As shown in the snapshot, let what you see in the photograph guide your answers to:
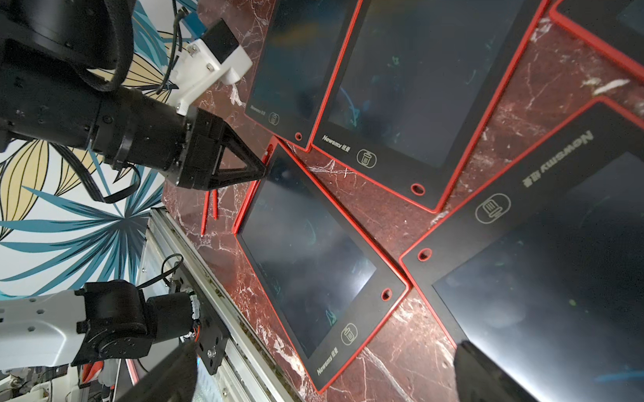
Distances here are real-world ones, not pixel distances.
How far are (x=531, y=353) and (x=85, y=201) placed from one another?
2.359 ft

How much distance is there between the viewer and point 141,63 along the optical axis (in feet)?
1.73

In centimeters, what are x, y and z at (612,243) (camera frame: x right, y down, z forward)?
(14.4, 2.0, 12.8)

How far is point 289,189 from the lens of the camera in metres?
0.29

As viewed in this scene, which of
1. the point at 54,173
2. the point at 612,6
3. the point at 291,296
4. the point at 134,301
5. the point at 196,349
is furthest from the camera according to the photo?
the point at 54,173

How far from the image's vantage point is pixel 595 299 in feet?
0.43

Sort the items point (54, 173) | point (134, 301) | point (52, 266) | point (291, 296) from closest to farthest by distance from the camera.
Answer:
point (291, 296) < point (134, 301) < point (54, 173) < point (52, 266)

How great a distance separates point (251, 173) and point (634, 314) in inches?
11.72

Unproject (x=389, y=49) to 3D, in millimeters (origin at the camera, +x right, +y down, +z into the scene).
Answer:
(56, -118, 219)

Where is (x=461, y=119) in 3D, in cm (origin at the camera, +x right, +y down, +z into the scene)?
(9.5, -5.2, 17.9)

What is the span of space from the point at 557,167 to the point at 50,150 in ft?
2.32

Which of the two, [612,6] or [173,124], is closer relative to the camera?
[612,6]

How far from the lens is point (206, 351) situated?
386 millimetres

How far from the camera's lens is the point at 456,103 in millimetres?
181

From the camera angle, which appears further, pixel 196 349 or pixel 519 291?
pixel 196 349

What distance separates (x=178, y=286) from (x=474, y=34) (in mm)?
518

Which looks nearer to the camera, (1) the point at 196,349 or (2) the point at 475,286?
(2) the point at 475,286

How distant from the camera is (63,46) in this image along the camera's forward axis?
16.2 centimetres

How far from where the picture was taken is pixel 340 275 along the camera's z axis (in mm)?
239

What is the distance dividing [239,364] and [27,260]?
0.49 m

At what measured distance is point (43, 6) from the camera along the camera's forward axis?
0.15 m

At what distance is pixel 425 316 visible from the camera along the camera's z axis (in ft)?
0.62

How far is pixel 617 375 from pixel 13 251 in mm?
802
